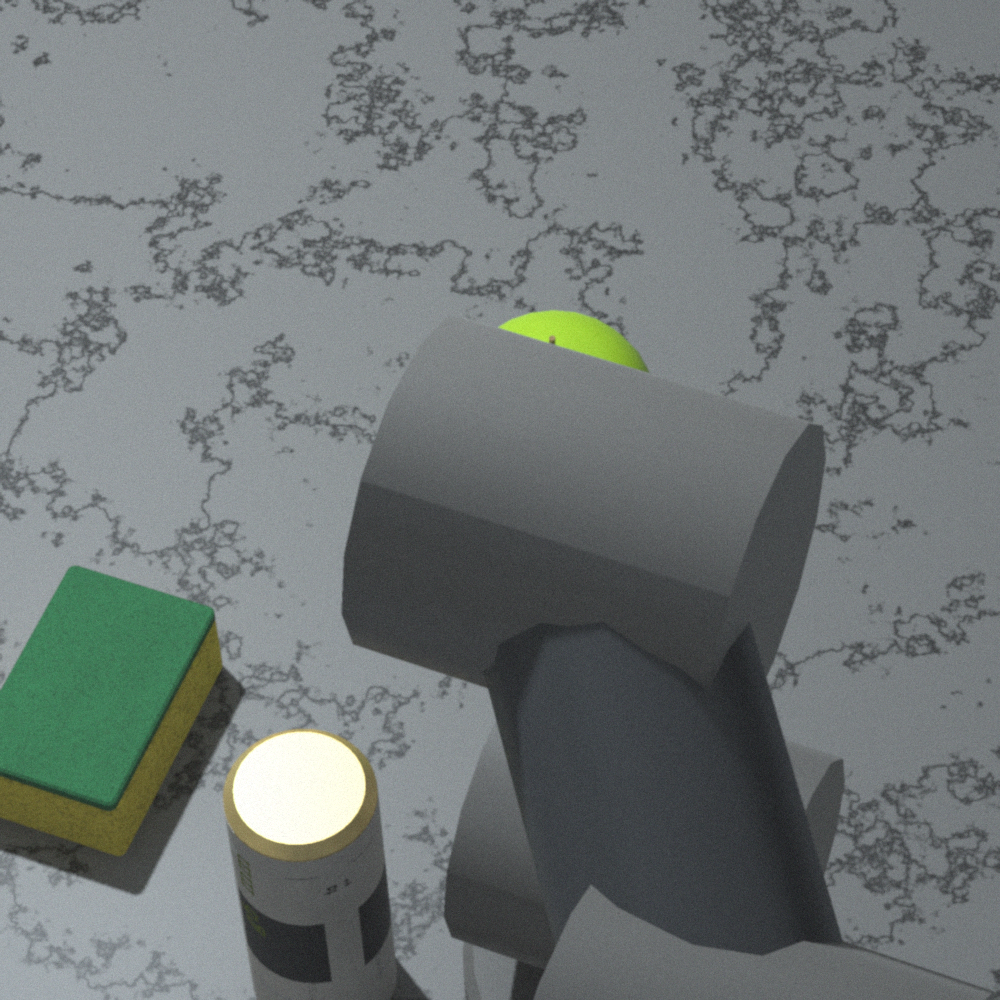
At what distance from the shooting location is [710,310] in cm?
160.2

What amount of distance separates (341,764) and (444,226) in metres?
0.381

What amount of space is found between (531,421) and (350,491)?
19.36 inches

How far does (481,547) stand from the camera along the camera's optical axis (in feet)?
3.476

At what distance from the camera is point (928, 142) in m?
1.653

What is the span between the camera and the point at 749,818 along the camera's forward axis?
3.410ft

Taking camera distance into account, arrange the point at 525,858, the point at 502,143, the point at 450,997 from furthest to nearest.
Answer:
the point at 502,143
the point at 450,997
the point at 525,858

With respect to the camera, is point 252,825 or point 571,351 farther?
point 252,825

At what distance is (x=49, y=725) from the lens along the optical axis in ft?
4.732

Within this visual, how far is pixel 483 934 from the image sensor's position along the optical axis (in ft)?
4.306

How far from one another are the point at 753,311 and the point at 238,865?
1.298ft

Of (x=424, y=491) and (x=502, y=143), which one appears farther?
(x=502, y=143)

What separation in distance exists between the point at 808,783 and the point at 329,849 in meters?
0.163

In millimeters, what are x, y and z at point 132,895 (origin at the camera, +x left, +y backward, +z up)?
(138, -1442, -148)

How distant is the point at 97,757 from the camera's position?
143.3 cm

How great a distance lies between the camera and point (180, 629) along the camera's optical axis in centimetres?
146.6

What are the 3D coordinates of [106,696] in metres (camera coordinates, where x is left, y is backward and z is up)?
(0.148, -1.449, -0.074)

